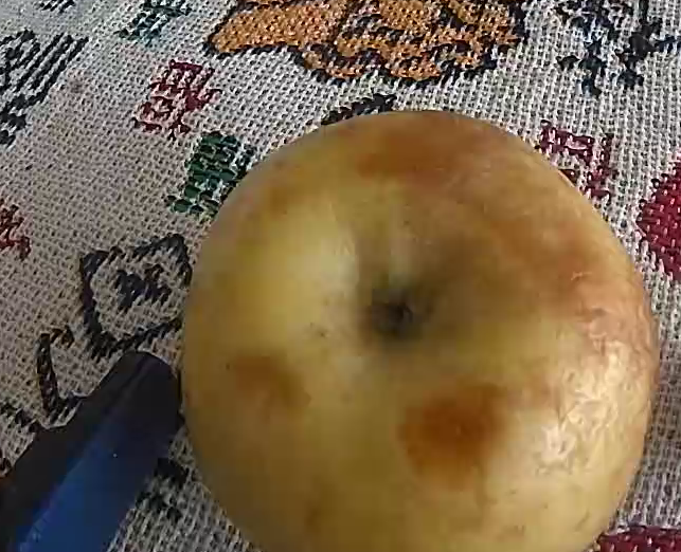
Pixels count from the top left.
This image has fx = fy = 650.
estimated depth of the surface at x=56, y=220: 5.6 in
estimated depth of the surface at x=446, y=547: 2.8 in
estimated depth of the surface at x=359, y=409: 2.9 in
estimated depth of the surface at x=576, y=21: 5.6 in
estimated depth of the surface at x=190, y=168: 5.6 in
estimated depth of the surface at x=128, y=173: 5.7 in
